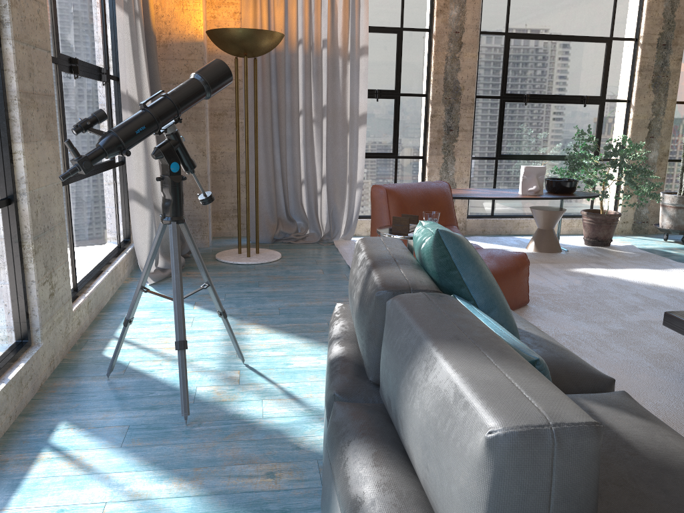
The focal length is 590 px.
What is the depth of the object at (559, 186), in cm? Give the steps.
Opposite edges: (545, 185), (576, 187)
Physical size ≈ 30.0 cm
Size in the image = √((576 - 545)² + (187 - 185)²) = 31 px
Depth = focal length · physical size / size in the image = 590 · 30.0 / 31 = 571.0 cm
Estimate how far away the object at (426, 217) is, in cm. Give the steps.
Opposite edges: (393, 228), (438, 221)
Physical size ≈ 23.9 cm
Size in the image = √((438 - 393)² + (228 - 221)²) = 46 px
Depth = focal length · physical size / size in the image = 590 · 23.9 / 46 = 306.5 cm
